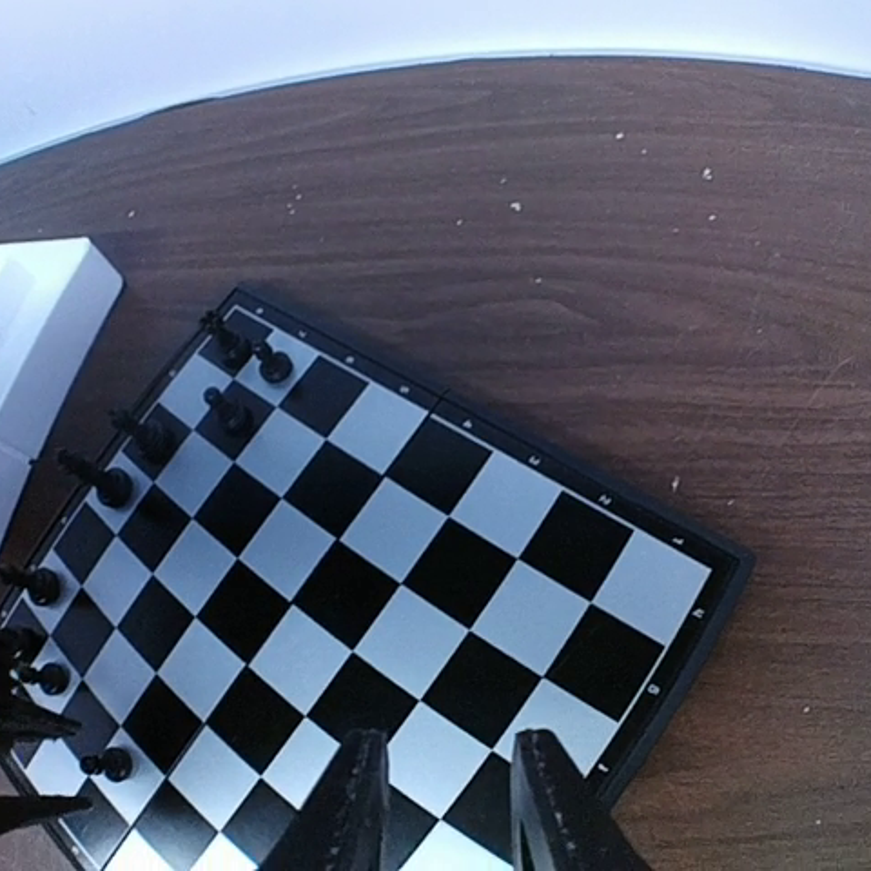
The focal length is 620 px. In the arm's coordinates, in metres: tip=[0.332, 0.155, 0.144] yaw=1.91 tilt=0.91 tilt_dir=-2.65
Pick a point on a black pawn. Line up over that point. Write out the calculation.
Black pawn: pixel (113, 485)
Where the gripper would land: (522, 739)
Error right in the image: about -0.179 m
Error up in the image: about 0.107 m
Image right, in the arm's axes = (cos(yaw), sin(yaw)) = (cos(1.91), sin(1.91)) = (-0.333, 0.943)
Image up, in the arm's axes = (-sin(yaw), cos(yaw)) = (-0.943, -0.333)
Move = error right * image right + error up * image up = -0.179 * (-0.333, 0.943) + 0.107 * (-0.943, -0.333) = (-0.041, -0.204) m
Goal = tip + move = (0.332, 0.155) + (-0.041, -0.204) = (0.291, -0.049) m
Length of the move = sqrt((-0.041)^2 + (-0.204)^2) = 0.208 m
Lined up before the move (within 0.02 m)? 0.208 >= 0.02, so no
